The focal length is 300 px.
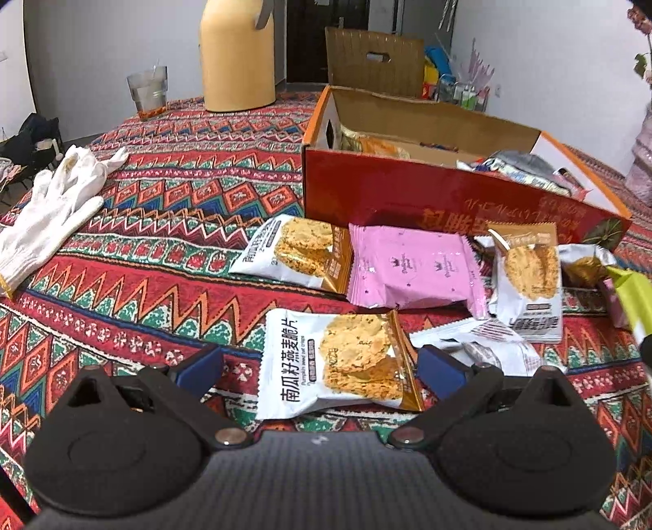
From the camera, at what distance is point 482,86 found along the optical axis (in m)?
1.62

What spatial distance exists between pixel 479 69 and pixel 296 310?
2388 mm

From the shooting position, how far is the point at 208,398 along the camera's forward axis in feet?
0.46

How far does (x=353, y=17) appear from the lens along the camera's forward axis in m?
3.28

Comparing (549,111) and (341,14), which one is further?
(341,14)

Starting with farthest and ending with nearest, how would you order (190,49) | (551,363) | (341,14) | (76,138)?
(341,14) > (76,138) > (190,49) > (551,363)

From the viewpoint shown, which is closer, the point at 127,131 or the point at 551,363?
the point at 551,363

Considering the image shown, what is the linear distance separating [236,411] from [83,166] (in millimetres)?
350

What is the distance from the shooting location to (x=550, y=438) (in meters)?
0.04

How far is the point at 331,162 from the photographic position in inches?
7.52

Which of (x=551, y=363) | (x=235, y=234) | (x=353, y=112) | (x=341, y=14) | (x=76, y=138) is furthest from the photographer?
(x=341, y=14)

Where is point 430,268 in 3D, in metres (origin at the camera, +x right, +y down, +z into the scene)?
(0.069, -0.003, 0.186)

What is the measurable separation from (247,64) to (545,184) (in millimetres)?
487

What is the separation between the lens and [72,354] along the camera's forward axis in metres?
0.14

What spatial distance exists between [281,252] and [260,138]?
24.8cm

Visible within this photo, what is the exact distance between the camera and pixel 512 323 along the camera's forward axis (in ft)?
0.52

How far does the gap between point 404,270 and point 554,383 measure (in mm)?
118

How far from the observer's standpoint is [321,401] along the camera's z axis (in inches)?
5.15

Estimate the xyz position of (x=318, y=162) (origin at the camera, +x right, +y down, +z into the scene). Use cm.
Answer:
(-0.2, -7.2, 19.3)

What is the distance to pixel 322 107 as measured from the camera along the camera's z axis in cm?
26.7

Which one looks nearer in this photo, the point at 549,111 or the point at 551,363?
the point at 551,363

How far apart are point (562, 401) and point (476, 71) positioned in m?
2.48

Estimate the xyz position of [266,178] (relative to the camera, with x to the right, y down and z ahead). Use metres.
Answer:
(-0.056, -0.095, 0.298)
